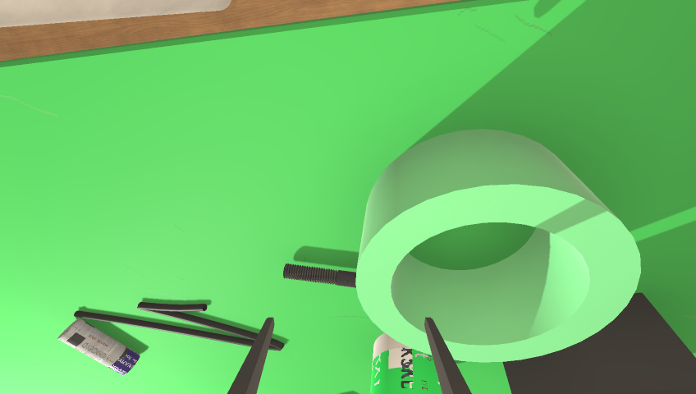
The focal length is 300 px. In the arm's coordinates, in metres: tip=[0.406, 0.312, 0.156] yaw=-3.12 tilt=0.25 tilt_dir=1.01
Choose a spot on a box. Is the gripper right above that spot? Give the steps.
Box: at (613, 359)
Spot straight below the gripper: (365, 214)
Gap right in the image ≈ 0.134 m
Gap up in the image ≈ -0.054 m
Image right, in the arm's axes = (cos(yaw), sin(yaw)) = (cos(-3.12), sin(-3.12)) = (-1.000, -0.022)
Image up, in the arm's axes = (-sin(yaw), cos(yaw)) = (0.022, -1.000)
Move = gap right * image right + gap up * image up = 0.134 * (-1.000, -0.022) + (-0.054) * (0.022, -1.000) = (-0.135, 0.051) m
Target = tip + move = (0.406, 0.312) + (-0.135, 0.051) = (0.271, 0.363) m
Length of the move = sqrt((-0.135)^2 + 0.051^2) = 0.144 m
Lined up (within 0.02 m)? 0.144 >= 0.02, so no
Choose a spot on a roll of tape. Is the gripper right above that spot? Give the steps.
Roll of tape: at (509, 290)
Spot straight below the gripper: (365, 214)
Gap right in the image ≈ 0.079 m
Gap up in the image ≈ -0.027 m
Image right, in the arm's axes = (cos(yaw), sin(yaw)) = (cos(-3.12), sin(-3.12)) = (-1.000, -0.022)
Image up, in the arm's axes = (-sin(yaw), cos(yaw)) = (0.022, -1.000)
Move = gap right * image right + gap up * image up = 0.079 * (-1.000, -0.022) + (-0.027) * (0.022, -1.000) = (-0.080, 0.025) m
Target = tip + move = (0.406, 0.312) + (-0.080, 0.025) = (0.326, 0.337) m
Length of the move = sqrt((-0.080)^2 + 0.025^2) = 0.084 m
Lined up (within 0.02 m)? 0.084 >= 0.02, so no
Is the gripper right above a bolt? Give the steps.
Bolt: at (320, 275)
Spot straight below the gripper: (365, 214)
Gap right in the image ≈ -0.027 m
Gap up in the image ≈ -0.043 m
Image right, in the arm's axes = (cos(yaw), sin(yaw)) = (cos(-3.12), sin(-3.12)) = (-1.000, -0.022)
Image up, in the arm's axes = (-sin(yaw), cos(yaw)) = (0.022, -1.000)
Move = gap right * image right + gap up * image up = -0.027 * (-1.000, -0.022) + (-0.043) * (0.022, -1.000) = (0.026, 0.044) m
Target = tip + move = (0.406, 0.312) + (0.026, 0.044) = (0.432, 0.356) m
Length of the move = sqrt(0.026^2 + 0.044^2) = 0.051 m
Lined up (within 0.02 m)? 0.051 >= 0.02, so no
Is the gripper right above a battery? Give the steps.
Battery: at (99, 346)
Spot straight below the gripper: (365, 214)
Gap right in the image ≈ -0.253 m
Gap up in the image ≈ -0.176 m
Image right, in the arm's axes = (cos(yaw), sin(yaw)) = (cos(-3.12), sin(-3.12)) = (-1.000, -0.022)
Image up, in the arm's axes = (-sin(yaw), cos(yaw)) = (0.022, -1.000)
Move = gap right * image right + gap up * image up = -0.253 * (-1.000, -0.022) + (-0.176) * (0.022, -1.000) = (0.249, 0.182) m
Target = tip + move = (0.406, 0.312) + (0.249, 0.182) = (0.655, 0.494) m
Length of the move = sqrt(0.249^2 + 0.182^2) = 0.308 m
Lined up (within 0.02 m)? 0.308 >= 0.02, so no
